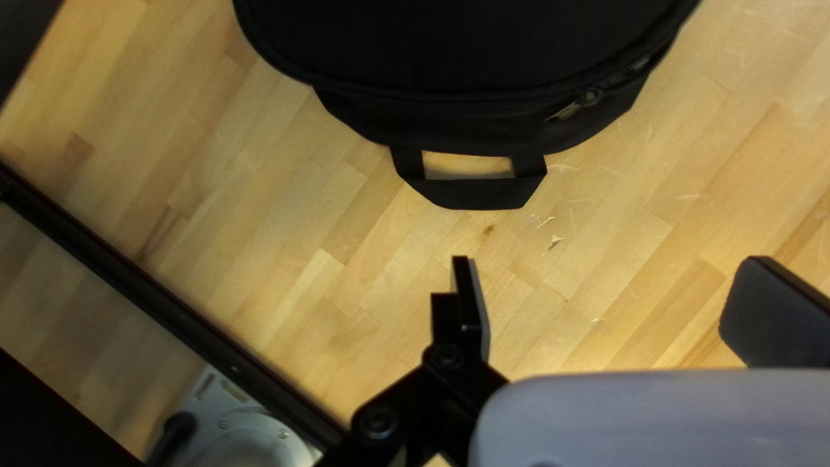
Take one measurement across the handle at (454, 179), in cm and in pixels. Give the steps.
Physical span ~ 11.2 cm
Edge pixels: (399, 176), (538, 185)
Span in the image = sqrt((538 - 399)**2 + (185 - 176)**2) = 139 px
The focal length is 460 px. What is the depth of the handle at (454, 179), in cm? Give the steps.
Depth = focal length * physical span / span in the image = 460 * 11.2 / 139 = 37.1 cm
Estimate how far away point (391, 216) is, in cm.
38.6
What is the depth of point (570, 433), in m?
0.07
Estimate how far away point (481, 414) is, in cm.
8.0
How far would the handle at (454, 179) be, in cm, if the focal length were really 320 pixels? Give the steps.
Depth = focal length * physical span / span in the image = 320 * 11.2 / 139 = 25.8 cm
